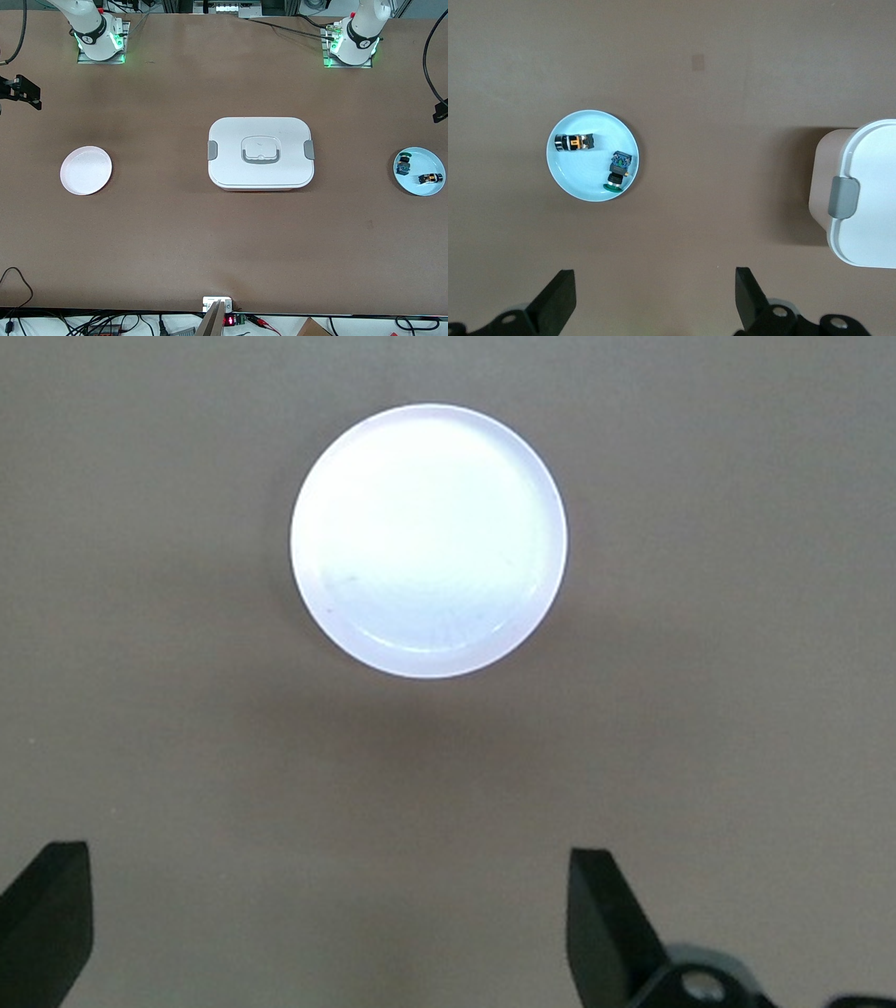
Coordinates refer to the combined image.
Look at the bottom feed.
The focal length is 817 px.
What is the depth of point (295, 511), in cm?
54.7
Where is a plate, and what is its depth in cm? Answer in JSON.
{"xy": [430, 541], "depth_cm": 56.1}
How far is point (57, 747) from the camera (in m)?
0.592
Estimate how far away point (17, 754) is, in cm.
59.3
